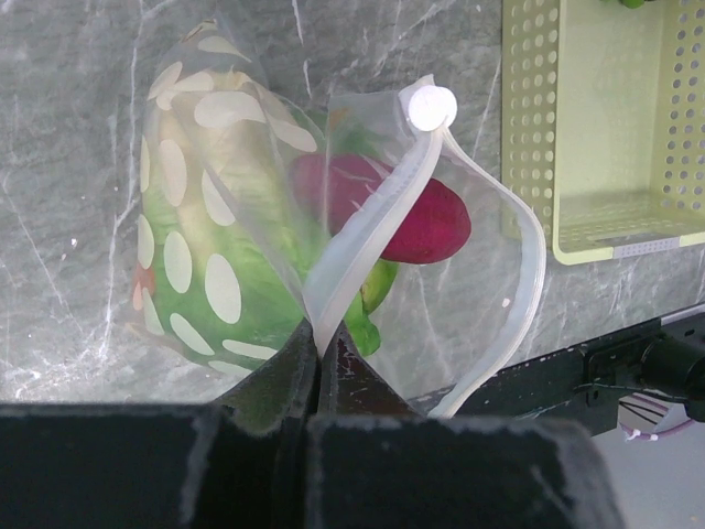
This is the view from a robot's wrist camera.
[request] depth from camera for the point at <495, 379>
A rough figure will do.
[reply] 50 cm.
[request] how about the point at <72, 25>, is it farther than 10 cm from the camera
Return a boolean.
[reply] True
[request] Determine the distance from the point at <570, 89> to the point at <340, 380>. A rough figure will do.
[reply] 46 cm.
